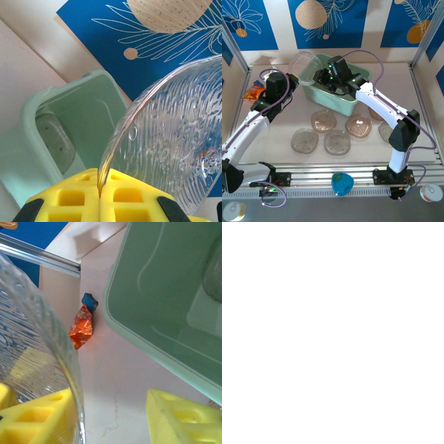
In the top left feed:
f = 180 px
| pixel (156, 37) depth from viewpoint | 43.8 cm |
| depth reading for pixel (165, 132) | 14.0 cm |
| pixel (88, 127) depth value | 46.4 cm |
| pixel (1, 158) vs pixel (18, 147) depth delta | 4.4 cm |
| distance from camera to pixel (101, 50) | 47.8 cm |
